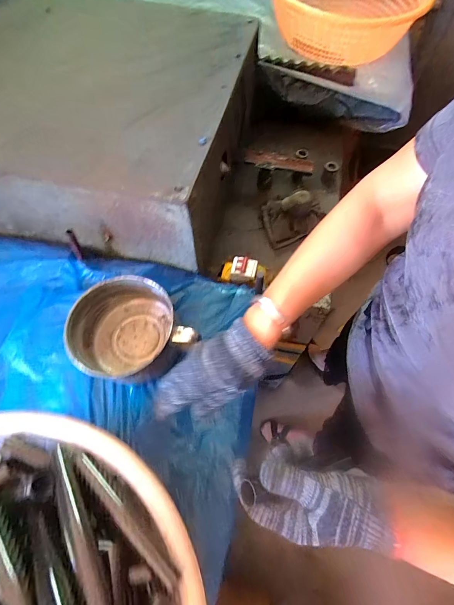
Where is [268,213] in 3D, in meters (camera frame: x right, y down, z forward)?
(0.096, -0.198, 0.662)

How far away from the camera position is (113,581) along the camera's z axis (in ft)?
0.84

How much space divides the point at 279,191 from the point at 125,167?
0.41m

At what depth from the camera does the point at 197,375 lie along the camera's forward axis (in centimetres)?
32.2

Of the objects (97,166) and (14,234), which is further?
(14,234)

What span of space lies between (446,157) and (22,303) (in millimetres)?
599

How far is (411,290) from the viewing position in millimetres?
277

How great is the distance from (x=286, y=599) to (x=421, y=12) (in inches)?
61.38

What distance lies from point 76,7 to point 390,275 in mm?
878

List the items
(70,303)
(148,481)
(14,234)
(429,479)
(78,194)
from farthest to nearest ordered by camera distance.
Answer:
(14,234) > (70,303) > (78,194) > (429,479) > (148,481)

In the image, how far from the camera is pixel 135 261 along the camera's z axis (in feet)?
1.84

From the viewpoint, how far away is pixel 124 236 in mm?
519

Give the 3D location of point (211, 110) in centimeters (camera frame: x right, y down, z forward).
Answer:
(-2.3, -32.0, 50.2)

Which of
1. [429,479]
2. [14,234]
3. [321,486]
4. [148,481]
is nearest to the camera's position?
[321,486]

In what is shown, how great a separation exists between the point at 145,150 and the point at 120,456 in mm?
402

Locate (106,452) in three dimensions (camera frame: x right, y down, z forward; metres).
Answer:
(-0.121, 0.152, 0.319)

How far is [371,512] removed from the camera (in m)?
0.25

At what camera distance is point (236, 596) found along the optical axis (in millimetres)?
868

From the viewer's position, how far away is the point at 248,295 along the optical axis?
51.0cm

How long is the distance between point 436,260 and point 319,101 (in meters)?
0.69

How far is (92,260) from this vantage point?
53.8 centimetres

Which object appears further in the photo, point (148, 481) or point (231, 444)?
point (231, 444)

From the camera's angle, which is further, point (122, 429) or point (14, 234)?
point (14, 234)
